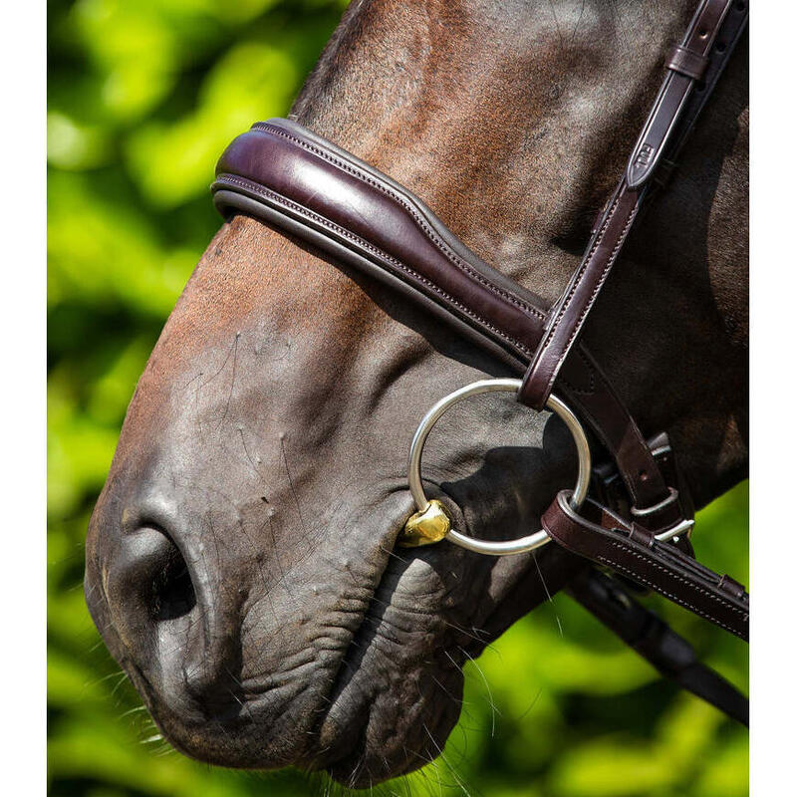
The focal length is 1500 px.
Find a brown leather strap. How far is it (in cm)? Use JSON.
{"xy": [415, 267], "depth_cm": 58.1}
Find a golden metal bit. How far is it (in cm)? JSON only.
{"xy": [426, 526], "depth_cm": 58.9}
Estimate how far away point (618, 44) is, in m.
0.584
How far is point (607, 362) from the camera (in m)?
0.616
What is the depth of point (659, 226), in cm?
60.4
